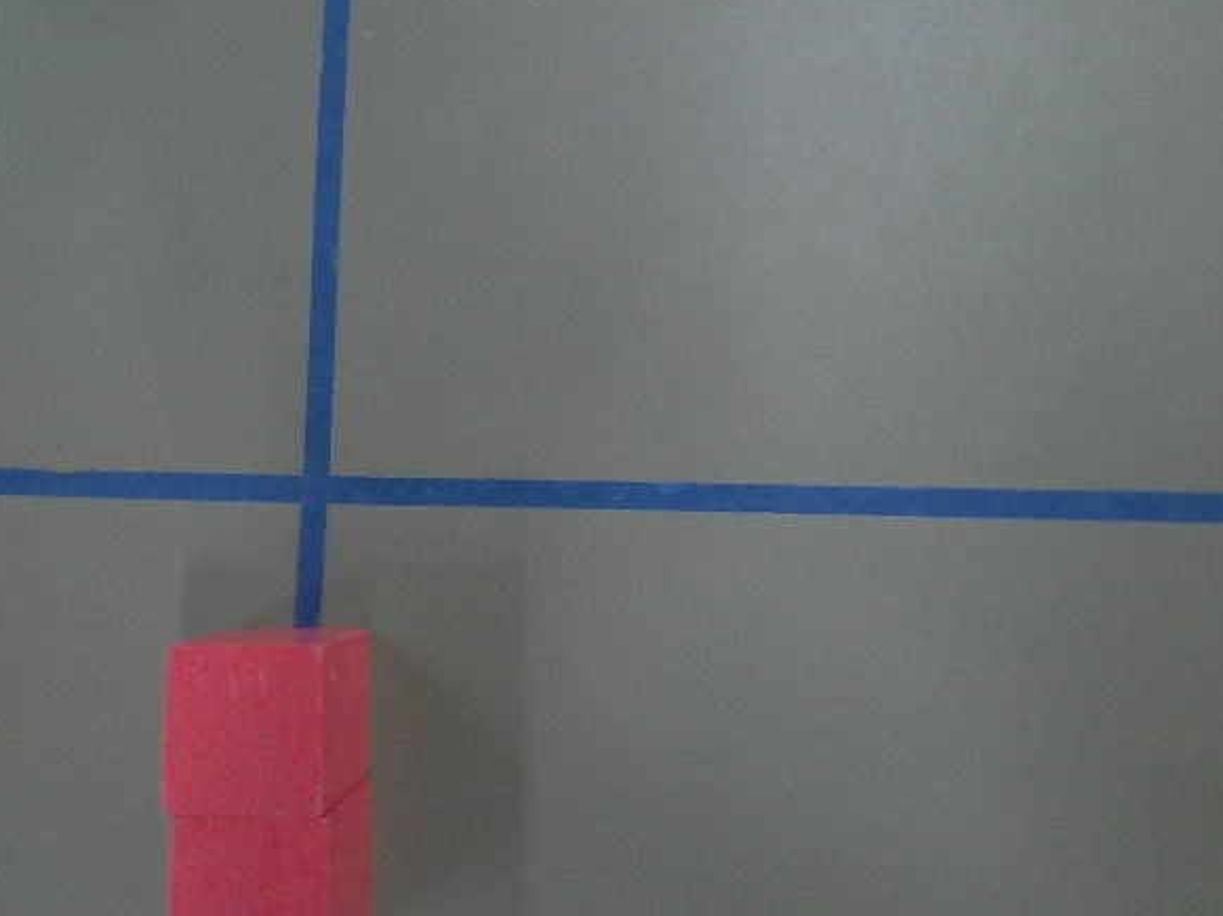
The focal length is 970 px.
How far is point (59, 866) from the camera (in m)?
0.343
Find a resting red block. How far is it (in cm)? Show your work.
Position in the image: (270, 704)
Opposite edges: (167, 723), (367, 723)
Span in pixels = 367 - 167 = 200 px
Actual span ≈ 6.3 cm
Distance = focal length * actual span / span in pixels = 970 * 6.3 / 200 = 30.6 cm
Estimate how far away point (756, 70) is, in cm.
35.3
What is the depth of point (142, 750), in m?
0.345
